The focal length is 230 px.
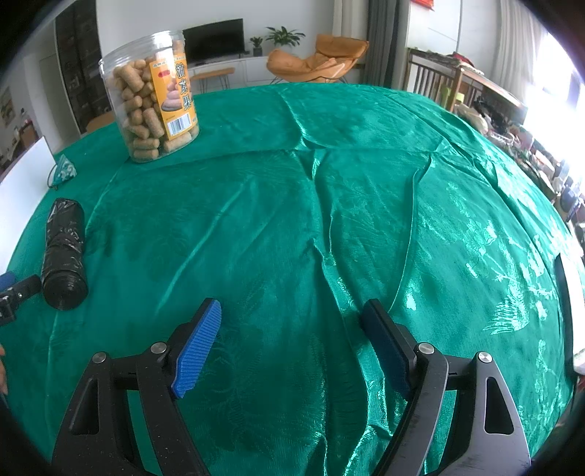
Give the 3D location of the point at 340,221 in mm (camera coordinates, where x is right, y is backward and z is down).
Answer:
(37, -165, -16)

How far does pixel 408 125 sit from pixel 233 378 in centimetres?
40.1

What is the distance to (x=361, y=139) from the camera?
252 mm

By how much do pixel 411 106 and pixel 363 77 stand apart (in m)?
2.39

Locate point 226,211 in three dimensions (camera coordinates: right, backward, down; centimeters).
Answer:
(-5.1, -17.3, -2.5)

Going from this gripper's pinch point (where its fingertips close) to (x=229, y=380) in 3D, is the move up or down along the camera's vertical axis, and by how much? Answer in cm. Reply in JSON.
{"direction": "down", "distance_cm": 3.5}

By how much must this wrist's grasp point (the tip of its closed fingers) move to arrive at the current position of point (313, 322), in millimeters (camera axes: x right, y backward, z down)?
(11, 10, 7)

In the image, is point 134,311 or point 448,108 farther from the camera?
point 448,108

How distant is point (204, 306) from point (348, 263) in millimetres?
91

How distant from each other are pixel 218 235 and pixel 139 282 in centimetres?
6.9

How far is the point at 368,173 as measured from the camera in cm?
20.6

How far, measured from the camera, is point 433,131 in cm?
29.6

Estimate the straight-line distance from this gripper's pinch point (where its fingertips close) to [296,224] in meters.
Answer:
0.06

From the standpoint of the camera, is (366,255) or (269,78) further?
(269,78)

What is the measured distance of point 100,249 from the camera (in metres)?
0.15

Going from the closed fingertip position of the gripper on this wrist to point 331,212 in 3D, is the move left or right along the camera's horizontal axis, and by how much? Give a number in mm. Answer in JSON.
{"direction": "right", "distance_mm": 30}

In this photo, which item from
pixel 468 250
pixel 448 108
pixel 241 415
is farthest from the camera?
pixel 448 108

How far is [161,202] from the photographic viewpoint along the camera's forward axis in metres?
0.18

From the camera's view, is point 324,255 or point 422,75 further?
point 422,75

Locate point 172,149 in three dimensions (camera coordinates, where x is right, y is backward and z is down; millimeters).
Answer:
(-149, -238, -116)

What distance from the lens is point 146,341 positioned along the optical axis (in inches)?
4.22

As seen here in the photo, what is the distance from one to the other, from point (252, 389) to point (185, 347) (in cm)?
4.7

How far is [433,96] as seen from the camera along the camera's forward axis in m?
1.48

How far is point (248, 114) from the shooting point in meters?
0.31

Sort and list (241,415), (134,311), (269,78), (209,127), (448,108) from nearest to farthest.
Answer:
(241,415), (134,311), (209,127), (448,108), (269,78)

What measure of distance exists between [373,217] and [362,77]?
9.198ft

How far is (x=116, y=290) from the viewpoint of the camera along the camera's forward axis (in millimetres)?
127
